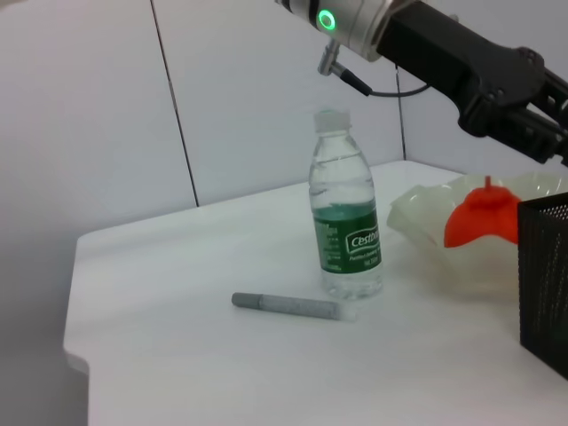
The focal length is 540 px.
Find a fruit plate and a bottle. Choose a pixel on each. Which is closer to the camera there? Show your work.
Fruit plate: pixel (421, 213), depth ≈ 59.3 cm
Bottle: pixel (342, 186), depth ≈ 47.3 cm
Depths: 47.3 < 59.3
Closer: bottle
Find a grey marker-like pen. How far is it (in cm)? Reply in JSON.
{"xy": [261, 302], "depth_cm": 50.6}
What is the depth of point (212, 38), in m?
0.866
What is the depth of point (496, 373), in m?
0.369
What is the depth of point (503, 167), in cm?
76.2
